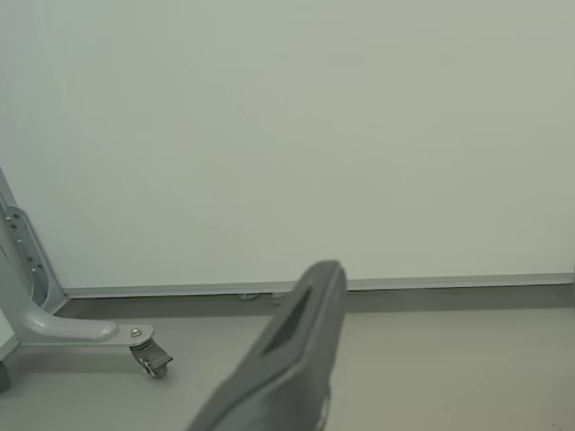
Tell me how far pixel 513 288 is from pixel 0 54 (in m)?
0.85

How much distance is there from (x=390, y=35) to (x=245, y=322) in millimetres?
544

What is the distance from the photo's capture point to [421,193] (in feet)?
2.70

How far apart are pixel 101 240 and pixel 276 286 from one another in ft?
0.96

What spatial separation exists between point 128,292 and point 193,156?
30.0cm

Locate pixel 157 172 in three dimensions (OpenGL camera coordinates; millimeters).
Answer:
(-187, 63, -940)

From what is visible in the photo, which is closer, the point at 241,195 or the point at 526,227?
the point at 526,227

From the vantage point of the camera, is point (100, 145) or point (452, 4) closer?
point (452, 4)

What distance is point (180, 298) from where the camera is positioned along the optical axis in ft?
3.73

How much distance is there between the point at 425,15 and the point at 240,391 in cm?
71.3

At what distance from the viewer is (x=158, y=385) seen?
93.1 cm

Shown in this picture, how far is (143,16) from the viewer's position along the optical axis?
83.6cm

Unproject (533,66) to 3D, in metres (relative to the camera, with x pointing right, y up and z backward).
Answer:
(0.313, 0.195, -0.698)

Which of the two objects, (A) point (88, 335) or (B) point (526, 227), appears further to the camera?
(A) point (88, 335)

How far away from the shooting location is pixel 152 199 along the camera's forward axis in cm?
96.5

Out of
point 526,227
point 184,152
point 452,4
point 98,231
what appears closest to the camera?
point 452,4

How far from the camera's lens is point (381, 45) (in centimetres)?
75.1

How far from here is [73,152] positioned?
967 millimetres

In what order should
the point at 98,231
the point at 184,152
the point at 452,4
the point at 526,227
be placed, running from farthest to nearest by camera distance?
1. the point at 98,231
2. the point at 184,152
3. the point at 526,227
4. the point at 452,4

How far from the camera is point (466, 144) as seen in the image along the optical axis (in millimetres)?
770

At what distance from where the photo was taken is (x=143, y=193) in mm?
964

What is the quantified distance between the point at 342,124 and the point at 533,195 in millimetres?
290

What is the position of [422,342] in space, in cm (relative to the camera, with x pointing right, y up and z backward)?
(20.4, -19.8, -86.4)
